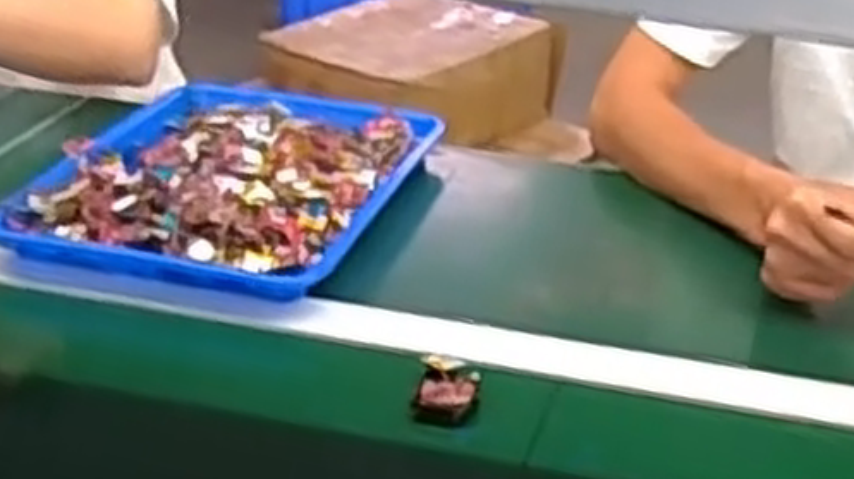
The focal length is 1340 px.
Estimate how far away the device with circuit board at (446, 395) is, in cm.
81.5
